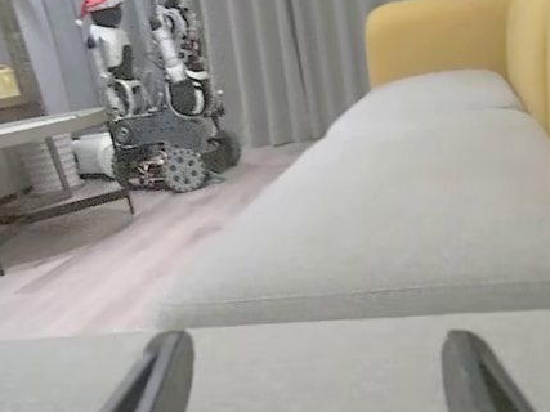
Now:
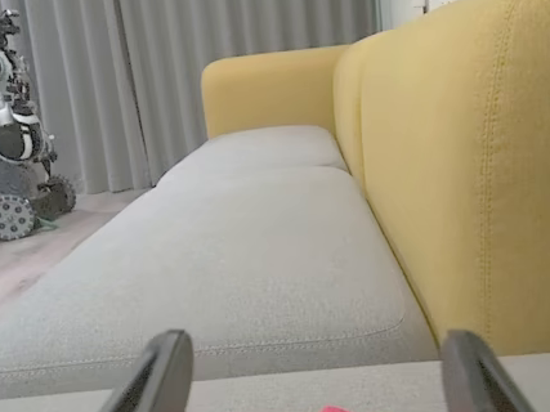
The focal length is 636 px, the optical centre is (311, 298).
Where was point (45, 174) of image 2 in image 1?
[214, 128]
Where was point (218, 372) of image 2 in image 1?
[421, 310]
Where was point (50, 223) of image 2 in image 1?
[219, 175]
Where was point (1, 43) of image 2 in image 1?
[175, 1]
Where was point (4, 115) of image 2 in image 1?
[179, 71]
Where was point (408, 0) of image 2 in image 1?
out of view
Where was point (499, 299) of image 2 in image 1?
out of view
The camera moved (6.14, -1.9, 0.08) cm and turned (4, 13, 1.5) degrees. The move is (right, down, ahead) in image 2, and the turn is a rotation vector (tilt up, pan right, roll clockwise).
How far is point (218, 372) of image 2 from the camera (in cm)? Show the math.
In image 1: (421, 310)
Lens distortion: small
Without the rotation = (421, 310) rotated by (-4, -13, -1.5) degrees = (277, 353)
Shift in x = 277 - 218 = 59 px
Pixels from centre = 277 - 311 = -34 px
Depth = (focal length * move right - pixels from centre * move ahead) / shift = (636 * 6.14 - (-34) * 0.08) / 59 = (3905.04 - (-2.72)) / 59 = 3907.76 / 59 = 66.2 cm
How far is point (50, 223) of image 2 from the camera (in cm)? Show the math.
In image 1: (219, 175)
Lens distortion: small
Without the rotation = (219, 175) rotated by (-4, -13, -1.5) degrees = (63, 219)
Shift in x = 63 - 50 = 13 px
Pixels from centre = 63 - 311 = -248 px
Depth = (focal length * move right - pixels from centre * move ahead) / shift = (636 * 6.14 - (-248) * 0.08) / 13 = (3905.04 - (-19.84)) / 13 = 3924.88 / 13 = 301.9 cm
